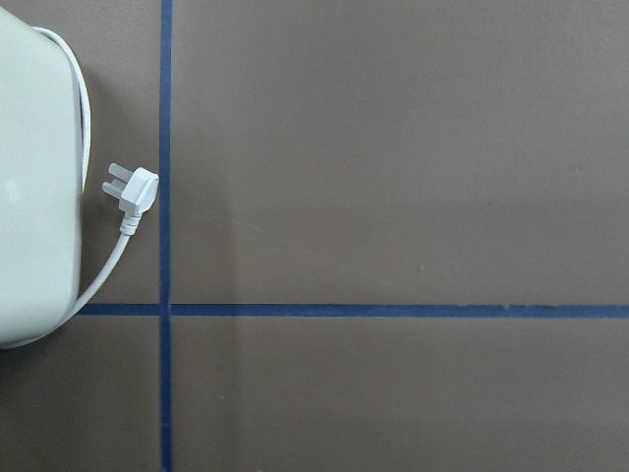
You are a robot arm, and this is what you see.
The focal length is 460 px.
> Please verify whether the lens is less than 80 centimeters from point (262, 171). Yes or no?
Yes.
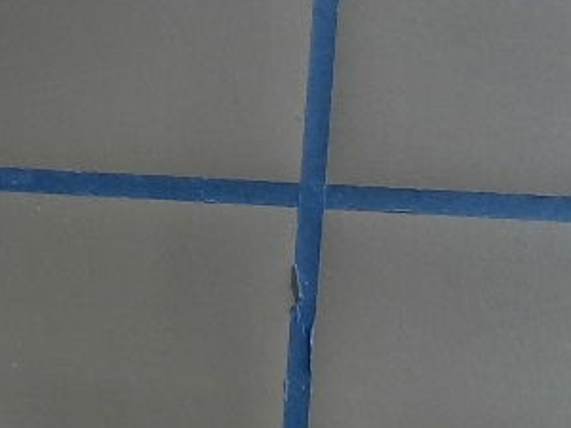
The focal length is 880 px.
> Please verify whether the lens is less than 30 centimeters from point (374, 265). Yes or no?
No.
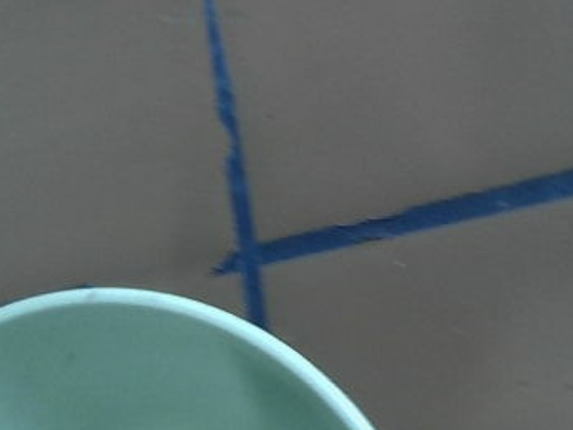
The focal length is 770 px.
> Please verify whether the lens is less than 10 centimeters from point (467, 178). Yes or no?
No.
